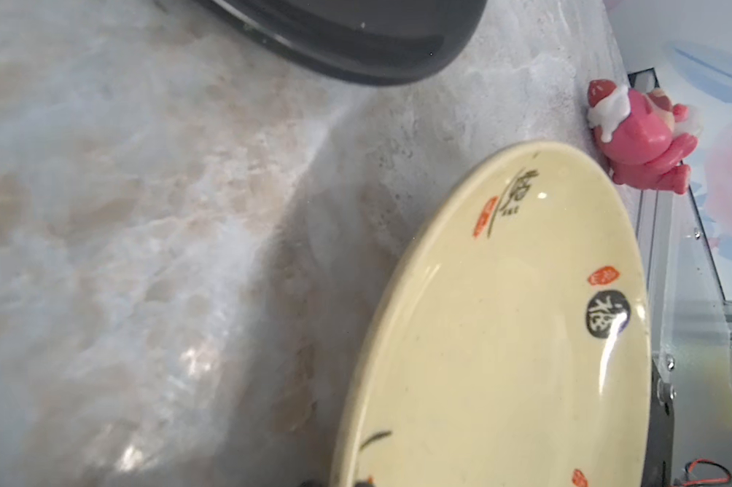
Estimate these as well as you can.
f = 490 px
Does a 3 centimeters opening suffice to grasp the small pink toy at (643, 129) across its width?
Nope
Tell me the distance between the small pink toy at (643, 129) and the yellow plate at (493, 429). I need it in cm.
16.2 centimeters
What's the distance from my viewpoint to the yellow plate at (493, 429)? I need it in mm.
149 millimeters
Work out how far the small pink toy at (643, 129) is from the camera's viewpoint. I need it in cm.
23.1 centimeters
